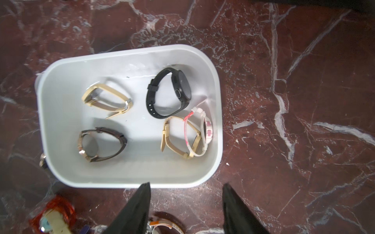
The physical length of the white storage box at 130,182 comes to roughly 247 millimeters.
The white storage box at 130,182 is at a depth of 174 millimeters.
